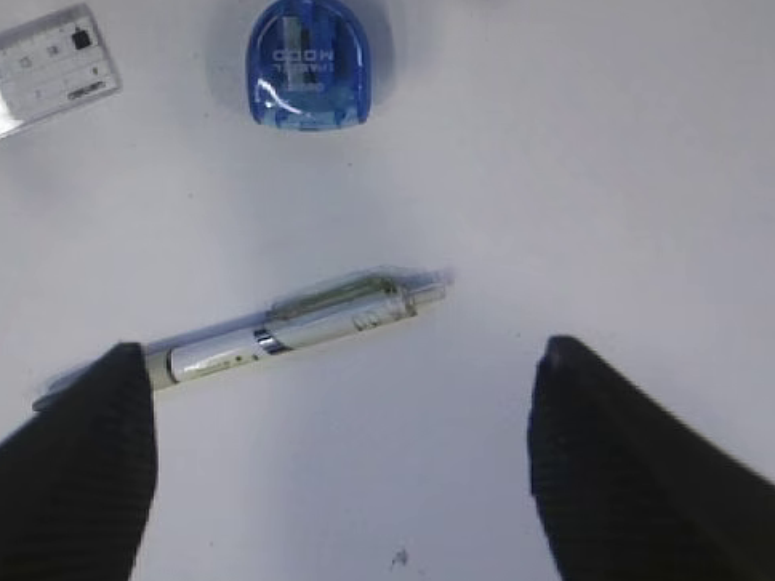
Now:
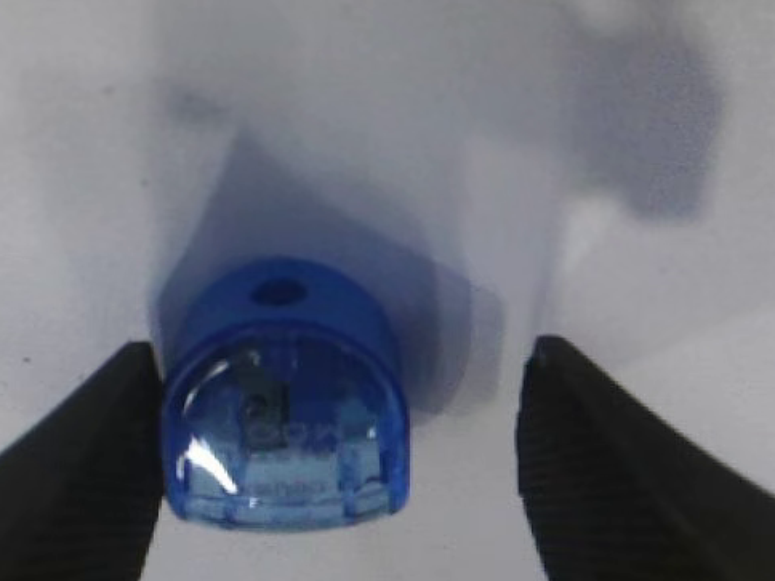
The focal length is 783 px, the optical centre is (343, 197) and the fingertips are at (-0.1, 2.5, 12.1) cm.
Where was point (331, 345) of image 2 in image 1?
[329, 10]
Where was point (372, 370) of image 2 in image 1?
[349, 30]
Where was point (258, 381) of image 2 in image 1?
[293, 26]
